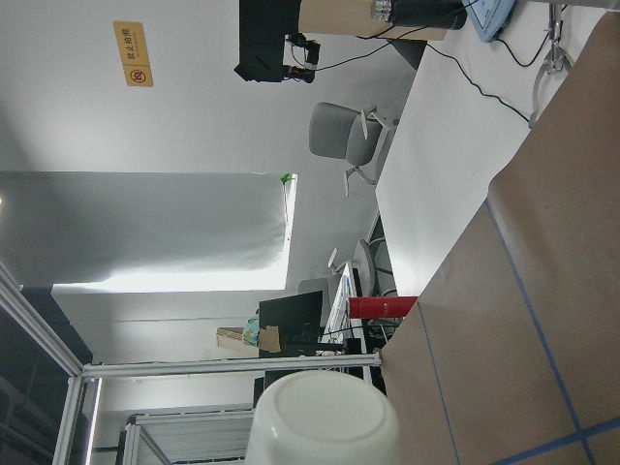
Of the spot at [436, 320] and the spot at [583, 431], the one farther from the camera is the spot at [436, 320].
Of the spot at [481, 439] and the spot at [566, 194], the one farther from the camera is the spot at [481, 439].
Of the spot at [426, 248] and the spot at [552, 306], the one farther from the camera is the spot at [426, 248].
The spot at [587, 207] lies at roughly fifty-seven centimetres from the camera.
